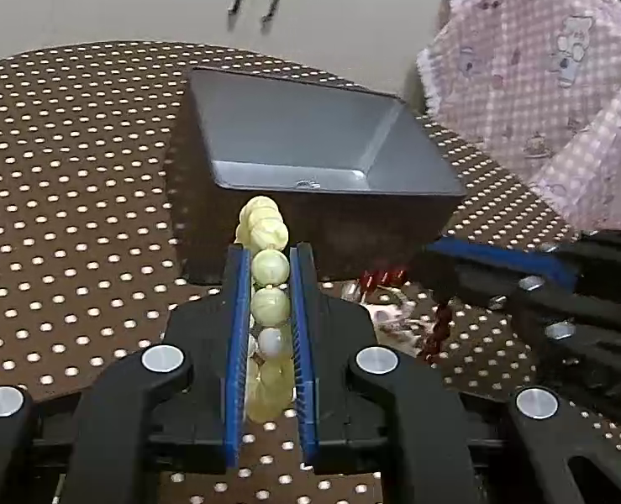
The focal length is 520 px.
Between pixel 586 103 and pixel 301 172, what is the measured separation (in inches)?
25.92

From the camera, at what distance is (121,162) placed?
28.2 centimetres

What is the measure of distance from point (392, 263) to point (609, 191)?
2.566 ft

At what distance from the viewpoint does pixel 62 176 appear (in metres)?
0.258

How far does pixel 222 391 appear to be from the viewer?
77 millimetres

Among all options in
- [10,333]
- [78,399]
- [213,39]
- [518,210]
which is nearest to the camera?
[78,399]

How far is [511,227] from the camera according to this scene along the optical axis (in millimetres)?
392

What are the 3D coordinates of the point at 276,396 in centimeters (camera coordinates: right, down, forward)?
(-0.8, 3.6, 12.6)

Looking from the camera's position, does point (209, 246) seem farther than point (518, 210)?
No

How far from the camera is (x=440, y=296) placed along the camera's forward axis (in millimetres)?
184

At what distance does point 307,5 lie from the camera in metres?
0.897

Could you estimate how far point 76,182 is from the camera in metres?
0.258

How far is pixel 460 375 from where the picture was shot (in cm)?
27.2

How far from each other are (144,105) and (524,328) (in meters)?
0.276

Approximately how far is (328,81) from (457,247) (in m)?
0.290

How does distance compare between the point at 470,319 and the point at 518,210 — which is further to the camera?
the point at 518,210

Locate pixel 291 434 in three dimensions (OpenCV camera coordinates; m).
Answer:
(-0.007, 0.080, 0.216)

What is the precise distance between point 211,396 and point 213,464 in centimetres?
1.1

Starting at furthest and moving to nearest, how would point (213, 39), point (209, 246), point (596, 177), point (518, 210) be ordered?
point (213, 39), point (596, 177), point (518, 210), point (209, 246)

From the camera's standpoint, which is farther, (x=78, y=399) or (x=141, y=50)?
(x=141, y=50)

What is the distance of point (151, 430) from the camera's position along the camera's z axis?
0.227 feet

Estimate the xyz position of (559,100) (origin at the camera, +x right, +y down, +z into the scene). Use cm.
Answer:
(43.9, -24.1, 81.0)

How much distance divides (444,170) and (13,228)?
229 mm
